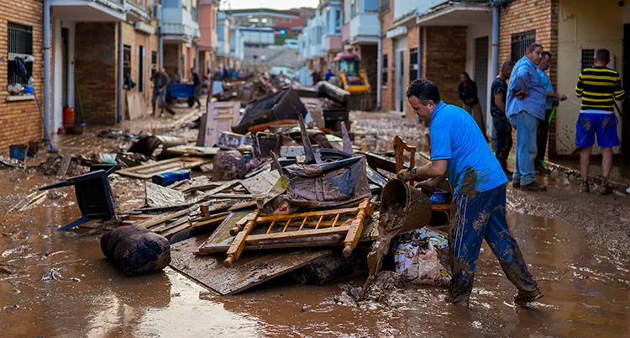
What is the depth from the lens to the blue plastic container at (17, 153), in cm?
1139.8
